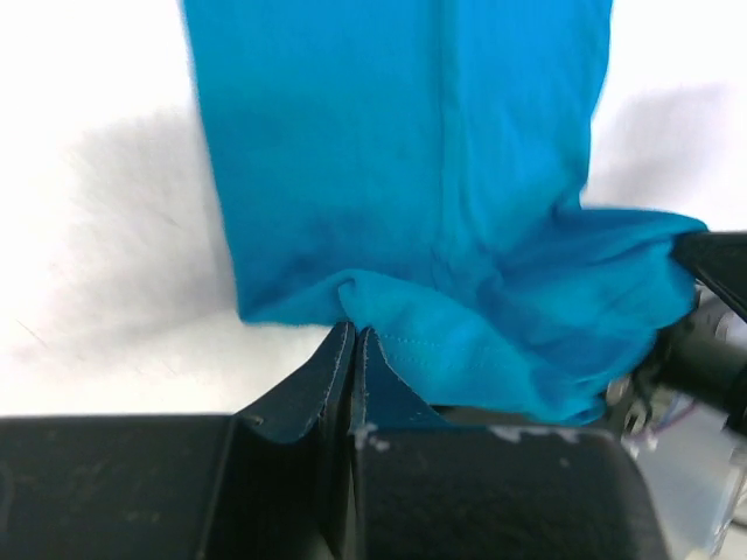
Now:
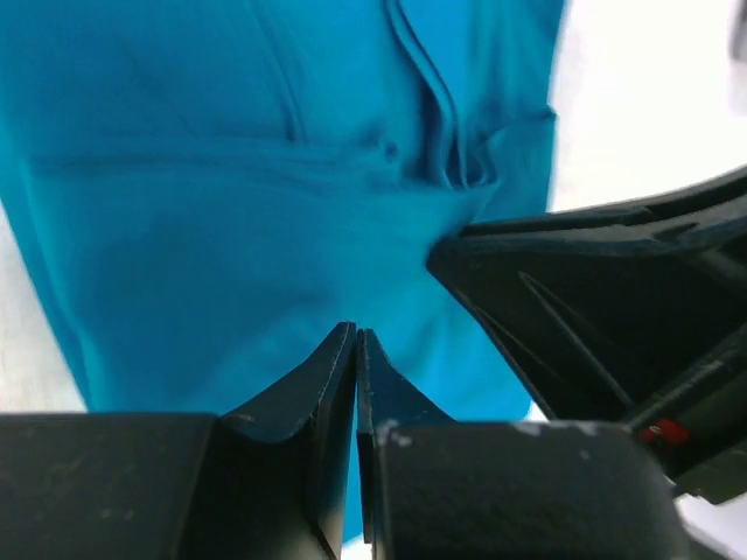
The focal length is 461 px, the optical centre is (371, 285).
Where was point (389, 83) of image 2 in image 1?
out of view
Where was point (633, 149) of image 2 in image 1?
out of view
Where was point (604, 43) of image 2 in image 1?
out of view
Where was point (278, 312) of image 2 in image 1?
out of view
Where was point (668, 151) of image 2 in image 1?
out of view
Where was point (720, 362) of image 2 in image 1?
out of view
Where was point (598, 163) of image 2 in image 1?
out of view
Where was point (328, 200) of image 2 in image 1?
out of view
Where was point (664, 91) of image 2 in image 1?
out of view
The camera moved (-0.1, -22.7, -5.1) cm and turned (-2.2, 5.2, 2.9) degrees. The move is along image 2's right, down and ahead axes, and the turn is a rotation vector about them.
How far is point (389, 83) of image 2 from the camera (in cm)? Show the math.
In image 1: out of view, so can't triangulate
Depth ≈ 16.3 cm
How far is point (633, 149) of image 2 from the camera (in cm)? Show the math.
In image 1: out of view, so can't triangulate
Depth ≈ 28.4 cm
